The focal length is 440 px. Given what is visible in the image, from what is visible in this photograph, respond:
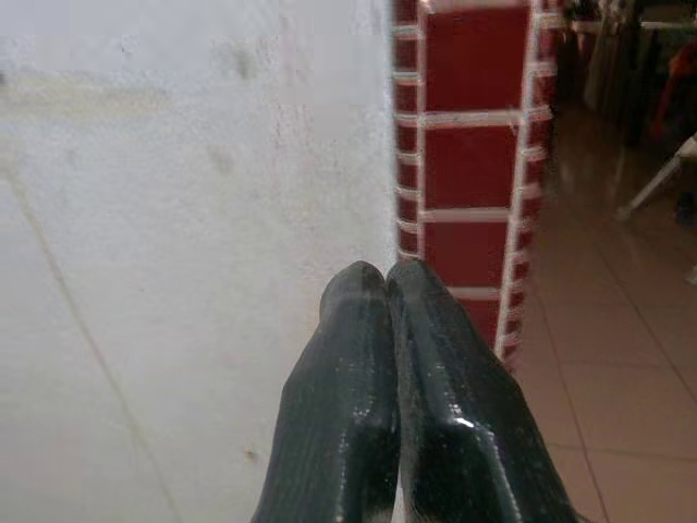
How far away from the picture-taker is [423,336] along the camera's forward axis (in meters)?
0.067

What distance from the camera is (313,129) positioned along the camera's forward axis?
26.4 centimetres

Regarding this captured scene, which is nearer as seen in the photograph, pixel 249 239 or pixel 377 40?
pixel 377 40

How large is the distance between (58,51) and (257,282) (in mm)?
196

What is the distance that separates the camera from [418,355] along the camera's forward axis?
66mm

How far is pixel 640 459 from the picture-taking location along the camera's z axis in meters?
0.850

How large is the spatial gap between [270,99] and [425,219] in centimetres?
11.6

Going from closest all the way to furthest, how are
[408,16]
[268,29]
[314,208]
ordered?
[408,16] → [268,29] → [314,208]

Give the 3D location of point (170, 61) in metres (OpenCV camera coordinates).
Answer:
(-0.108, -0.118, 0.265)

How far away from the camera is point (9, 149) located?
0.326 meters

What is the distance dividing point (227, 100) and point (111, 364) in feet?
0.956

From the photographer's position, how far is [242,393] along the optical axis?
396 millimetres

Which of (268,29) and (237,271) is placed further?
(237,271)

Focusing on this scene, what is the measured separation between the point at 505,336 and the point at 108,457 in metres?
0.471

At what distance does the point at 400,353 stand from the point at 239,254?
266 millimetres

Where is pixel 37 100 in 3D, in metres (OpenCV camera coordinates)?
(-0.212, -0.106, 0.300)

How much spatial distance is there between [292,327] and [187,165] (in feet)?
0.463

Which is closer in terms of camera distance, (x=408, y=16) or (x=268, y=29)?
(x=408, y=16)

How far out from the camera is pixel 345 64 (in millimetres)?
241

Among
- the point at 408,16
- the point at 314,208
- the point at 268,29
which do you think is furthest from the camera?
the point at 314,208

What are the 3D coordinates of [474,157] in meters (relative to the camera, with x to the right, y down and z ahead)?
(0.063, -0.050, 0.221)

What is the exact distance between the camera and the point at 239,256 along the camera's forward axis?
1.060 ft

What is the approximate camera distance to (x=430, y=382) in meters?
0.061
